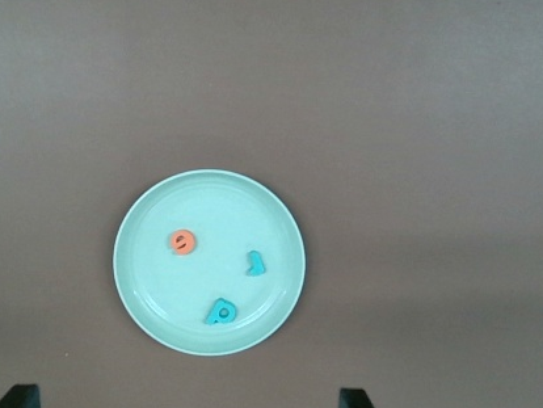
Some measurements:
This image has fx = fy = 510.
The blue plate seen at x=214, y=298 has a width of 198 millimeters.
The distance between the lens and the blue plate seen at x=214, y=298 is 550 millimeters.
